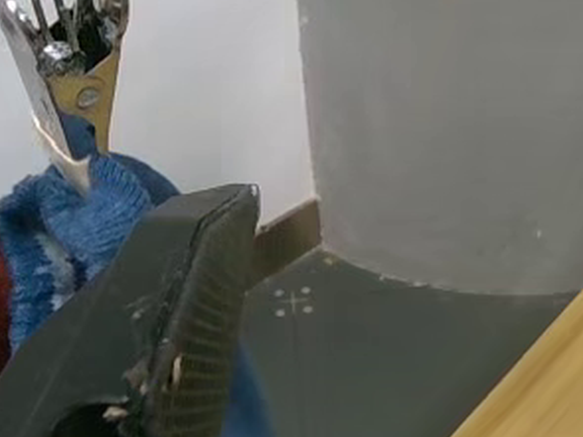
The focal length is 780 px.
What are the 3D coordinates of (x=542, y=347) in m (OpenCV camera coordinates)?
(0.110, 0.057, 0.335)

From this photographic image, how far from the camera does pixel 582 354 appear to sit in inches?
12.89

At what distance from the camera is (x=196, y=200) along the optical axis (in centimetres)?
9.2

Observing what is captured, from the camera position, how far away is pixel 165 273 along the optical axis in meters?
0.075

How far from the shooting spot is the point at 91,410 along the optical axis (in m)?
0.064

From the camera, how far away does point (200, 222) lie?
84mm

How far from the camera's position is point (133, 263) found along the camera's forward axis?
3.03 inches

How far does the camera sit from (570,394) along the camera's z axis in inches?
12.37

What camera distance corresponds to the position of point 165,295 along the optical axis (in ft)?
0.237

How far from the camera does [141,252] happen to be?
0.079 metres
